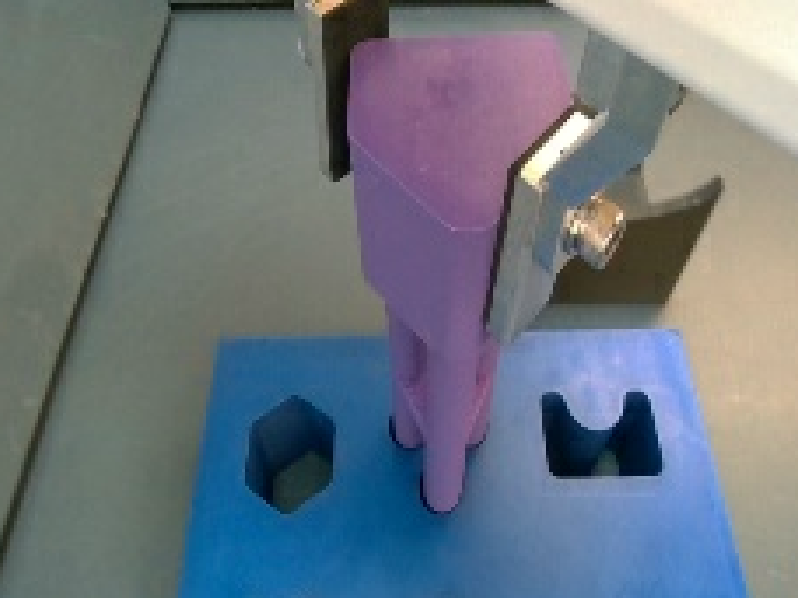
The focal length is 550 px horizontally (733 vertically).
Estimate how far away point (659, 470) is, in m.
0.237
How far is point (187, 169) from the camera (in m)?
0.387
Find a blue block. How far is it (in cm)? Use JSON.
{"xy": [544, 564], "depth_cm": 22.0}
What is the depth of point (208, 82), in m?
0.426
